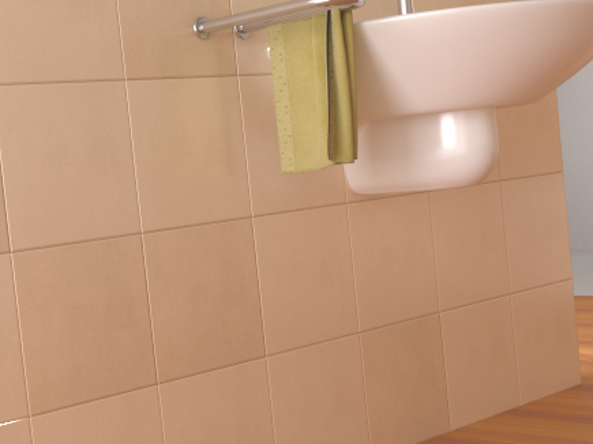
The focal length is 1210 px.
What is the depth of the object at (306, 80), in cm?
216.4
